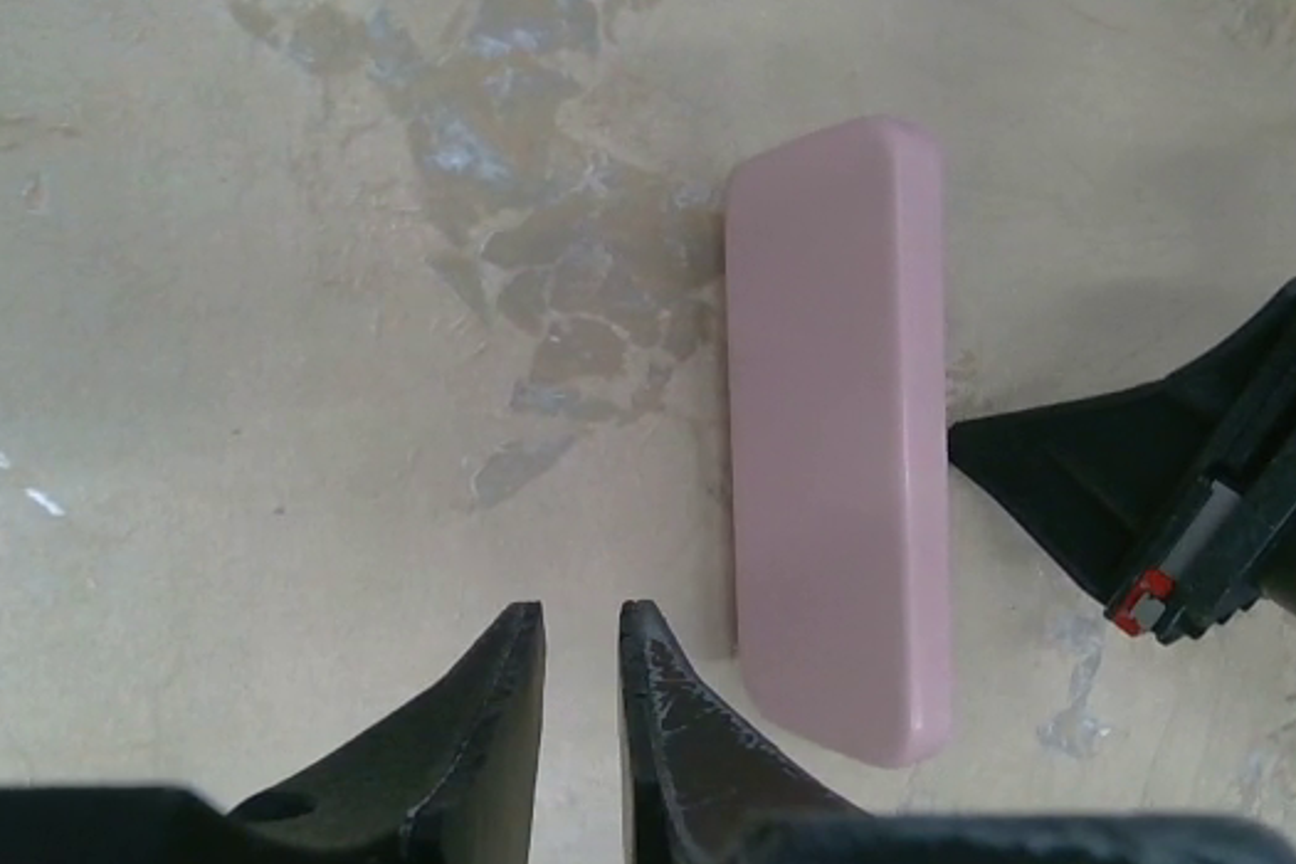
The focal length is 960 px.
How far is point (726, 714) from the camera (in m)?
0.097
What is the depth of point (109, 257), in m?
0.233
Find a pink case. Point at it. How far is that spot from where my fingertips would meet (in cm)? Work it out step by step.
Where the fingertips would meet: pixel (581, 622), depth ≈ 14.8 cm
Pink case: pixel (833, 216), depth ≈ 23.8 cm
Forward = object depth - fingertip depth = 23.8 - 14.8 = 9.0 cm
Right of the fingertips ≈ 5.7 cm
Down from the fingertips ≈ -8.6 cm
Straight-line distance = √(forward² + right² + down²) = √(9.0² + 5.7² + (-8.6)²) = 13.7 cm
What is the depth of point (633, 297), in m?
0.288
